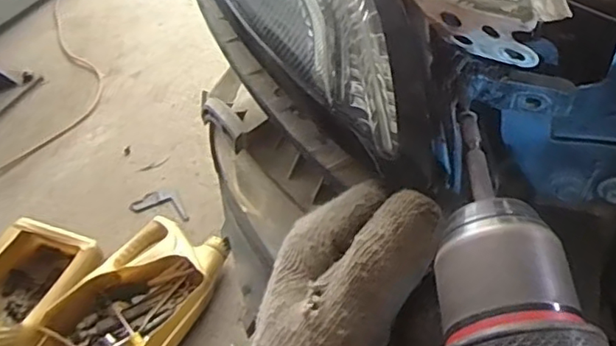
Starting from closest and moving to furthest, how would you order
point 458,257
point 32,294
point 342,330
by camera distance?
point 458,257, point 342,330, point 32,294

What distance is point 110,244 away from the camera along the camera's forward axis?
4.391ft

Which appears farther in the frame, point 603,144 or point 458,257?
point 603,144

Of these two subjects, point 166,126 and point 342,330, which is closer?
point 342,330

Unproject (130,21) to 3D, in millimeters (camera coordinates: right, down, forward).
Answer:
(-528, -469, 1811)

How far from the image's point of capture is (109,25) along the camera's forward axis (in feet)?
6.131

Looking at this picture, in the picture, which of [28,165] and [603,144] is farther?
[28,165]

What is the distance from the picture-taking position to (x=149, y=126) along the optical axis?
156.1 centimetres

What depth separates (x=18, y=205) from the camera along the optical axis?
1.441 meters

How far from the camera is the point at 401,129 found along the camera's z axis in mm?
211

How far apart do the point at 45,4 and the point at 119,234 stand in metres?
1.129

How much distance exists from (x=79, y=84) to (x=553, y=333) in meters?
1.763

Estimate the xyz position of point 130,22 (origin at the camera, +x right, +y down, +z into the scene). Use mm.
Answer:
(-528, -467, 1811)

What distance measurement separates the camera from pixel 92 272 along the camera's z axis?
119.7 centimetres

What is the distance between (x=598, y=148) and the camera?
249 mm

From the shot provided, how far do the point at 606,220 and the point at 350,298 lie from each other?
329 millimetres

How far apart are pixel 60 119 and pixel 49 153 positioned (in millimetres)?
124

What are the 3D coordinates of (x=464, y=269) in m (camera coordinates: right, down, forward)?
(0.047, 0.028, 0.170)

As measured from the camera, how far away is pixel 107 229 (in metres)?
1.374

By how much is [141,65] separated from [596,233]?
1.510 m

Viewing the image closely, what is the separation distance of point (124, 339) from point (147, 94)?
0.721m

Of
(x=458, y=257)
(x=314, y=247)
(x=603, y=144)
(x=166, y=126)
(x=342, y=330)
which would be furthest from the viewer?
(x=166, y=126)

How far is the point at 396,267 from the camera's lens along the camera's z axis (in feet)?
0.659
